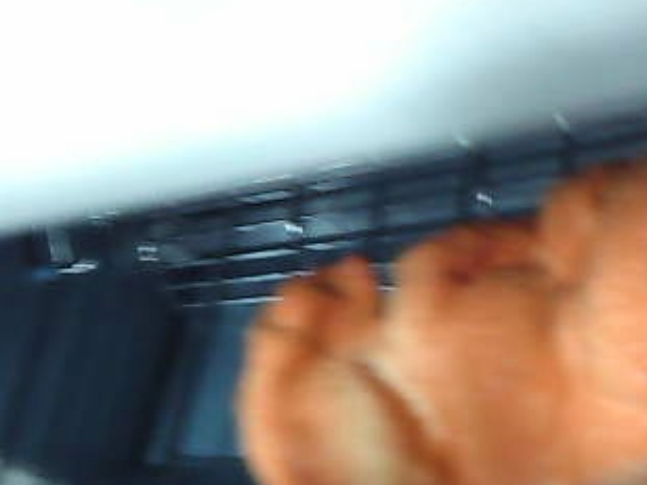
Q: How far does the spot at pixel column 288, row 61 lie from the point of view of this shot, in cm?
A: ~8.2cm
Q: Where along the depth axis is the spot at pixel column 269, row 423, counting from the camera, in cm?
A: ~15.7cm
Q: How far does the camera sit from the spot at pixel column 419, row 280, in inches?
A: ~5.8in
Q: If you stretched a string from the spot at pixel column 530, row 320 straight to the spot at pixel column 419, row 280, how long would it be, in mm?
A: ~19mm
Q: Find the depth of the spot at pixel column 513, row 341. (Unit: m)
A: ~0.137m
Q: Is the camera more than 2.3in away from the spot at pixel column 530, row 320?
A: Yes
